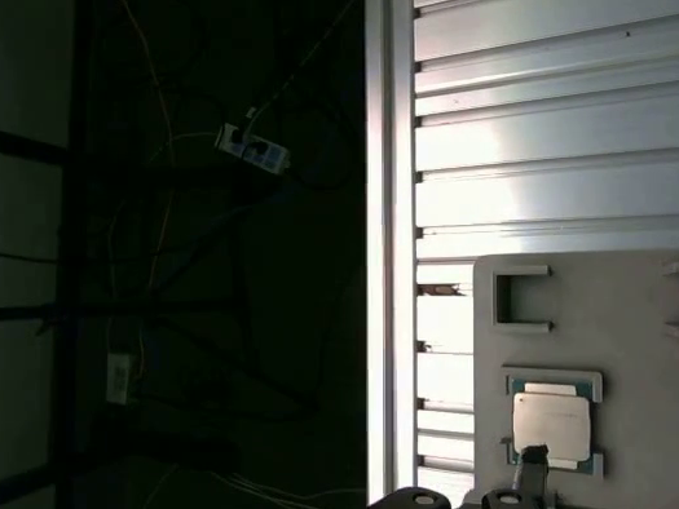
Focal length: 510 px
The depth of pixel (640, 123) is 0.29 meters.
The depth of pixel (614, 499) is 0.28 meters.
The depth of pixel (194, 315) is 1.32 meters.
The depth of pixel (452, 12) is 0.33 meters.
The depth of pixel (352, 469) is 1.15 meters.
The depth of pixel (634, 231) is 0.29 meters.
